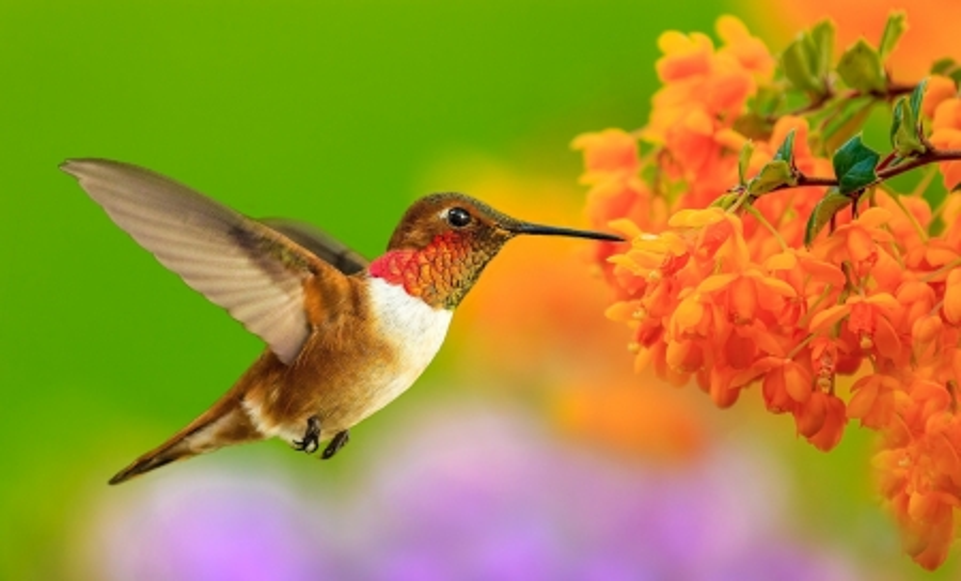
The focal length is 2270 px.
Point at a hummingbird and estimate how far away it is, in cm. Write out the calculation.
Pixel: (308, 304)
Endpoints: (60, 167), (620, 240)
Apparent size = √((620 - 60)² + (240 - 167)²) = 565 px
Actual size ≈ 8.2 cm
Depth = focal length × actual size / apparent size = 2270 × 8.2 / 565 = 32.9 cm
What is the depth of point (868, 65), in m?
0.340
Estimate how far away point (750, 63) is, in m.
0.355
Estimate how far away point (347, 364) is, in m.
0.333
